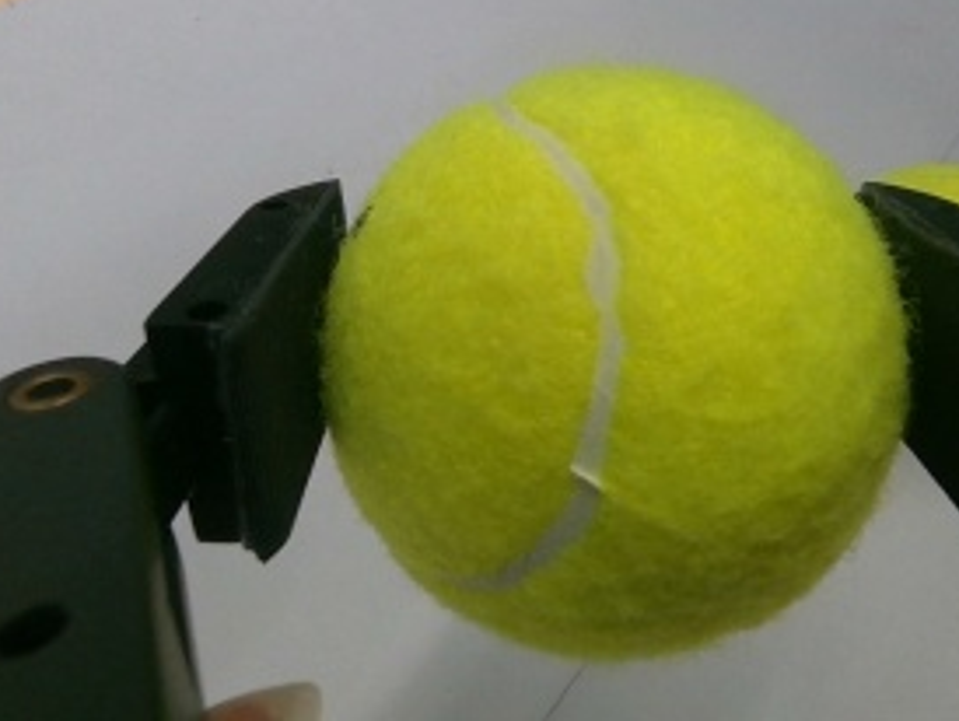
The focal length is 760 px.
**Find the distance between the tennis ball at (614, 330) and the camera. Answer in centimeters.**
7.3 cm

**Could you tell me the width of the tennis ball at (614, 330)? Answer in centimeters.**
6.6 cm

